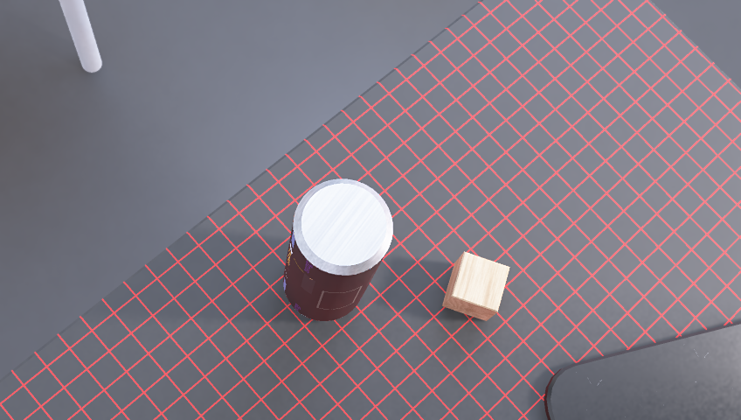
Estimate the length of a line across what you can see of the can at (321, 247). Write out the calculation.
Physical size ≈ 4.9 cm
Edges: (289, 241), (381, 259)
Apparent size = √((381 − 289)² + (259 − 241)²) = 94 px
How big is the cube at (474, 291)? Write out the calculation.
Physical size ≈ 3.8 cm
Edges: (467, 314), (485, 259)
Apparent size = √((485 − 467)² + (314 − 259)²) = 58 px
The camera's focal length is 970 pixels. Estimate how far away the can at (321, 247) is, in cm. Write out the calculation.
Depth = focal length × physical size ÷ apparent size = 970 × 4.9 ÷ 94 = 50.6 cm
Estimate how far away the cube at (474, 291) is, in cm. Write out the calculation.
Depth = focal length × physical size ÷ apparent size = 970 × 3.8 ÷ 58 = 63.6 cm
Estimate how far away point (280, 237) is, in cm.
64.0
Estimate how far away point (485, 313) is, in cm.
62.4
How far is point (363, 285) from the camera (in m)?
0.553
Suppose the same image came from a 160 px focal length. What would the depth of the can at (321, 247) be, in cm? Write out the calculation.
Depth = focal length × physical size ÷ apparent size = 160 × 4.9 ÷ 94 = 8.3 cm
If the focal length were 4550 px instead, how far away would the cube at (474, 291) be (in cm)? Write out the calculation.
Depth = focal length × physical size ÷ apparent size = 4550 × 3.8 ÷ 58 = 298.1 cm
